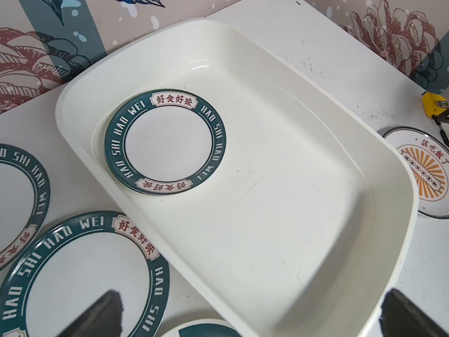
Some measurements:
Operator: How big is the sideways gap from the hand to the lettered plate at (93, 256), and which way? Use a full sentence.
Robot: The left/right gap between the gripper fingers and the lettered plate at (93, 256) measures 7.8 inches to the left.
